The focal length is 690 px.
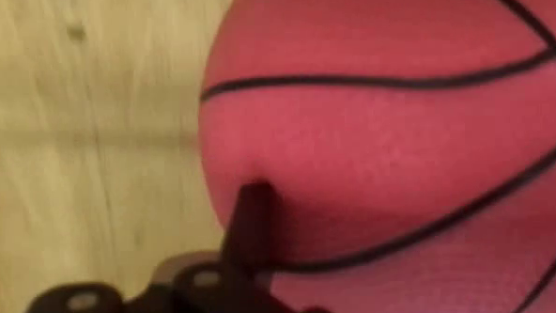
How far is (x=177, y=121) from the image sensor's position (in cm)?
25.3

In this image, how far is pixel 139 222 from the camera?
10.66 inches

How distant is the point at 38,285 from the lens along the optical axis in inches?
11.30

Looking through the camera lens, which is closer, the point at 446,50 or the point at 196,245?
the point at 446,50

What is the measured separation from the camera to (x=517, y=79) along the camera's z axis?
0.135 m

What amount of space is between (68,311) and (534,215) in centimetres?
9.2

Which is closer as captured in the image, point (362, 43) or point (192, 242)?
point (362, 43)

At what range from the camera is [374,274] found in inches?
5.89

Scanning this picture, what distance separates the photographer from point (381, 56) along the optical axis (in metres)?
0.139

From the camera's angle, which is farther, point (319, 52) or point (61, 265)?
point (61, 265)

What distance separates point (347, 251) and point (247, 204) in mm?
24

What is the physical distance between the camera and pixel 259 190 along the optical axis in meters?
0.151

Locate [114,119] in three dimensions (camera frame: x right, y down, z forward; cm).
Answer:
(-5.9, -1.4, 25.7)

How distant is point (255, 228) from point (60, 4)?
0.148 m

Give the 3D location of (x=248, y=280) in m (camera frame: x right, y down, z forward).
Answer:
(-0.005, 0.021, 0.117)

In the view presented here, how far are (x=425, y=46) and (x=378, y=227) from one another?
0.129 ft

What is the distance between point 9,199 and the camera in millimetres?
276

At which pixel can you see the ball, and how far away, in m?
(423, 137), 0.139 m
